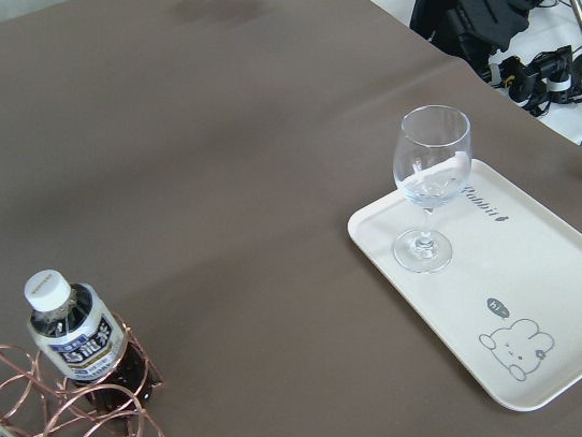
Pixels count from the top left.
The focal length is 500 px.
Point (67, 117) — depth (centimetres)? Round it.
roughly 93cm
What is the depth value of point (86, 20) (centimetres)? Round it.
roughly 120cm
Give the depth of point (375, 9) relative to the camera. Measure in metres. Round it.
roughly 1.04m
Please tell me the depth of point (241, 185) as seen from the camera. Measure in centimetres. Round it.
roughly 75cm
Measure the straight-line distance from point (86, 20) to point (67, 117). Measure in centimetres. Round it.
roughly 41cm
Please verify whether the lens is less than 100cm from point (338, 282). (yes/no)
yes
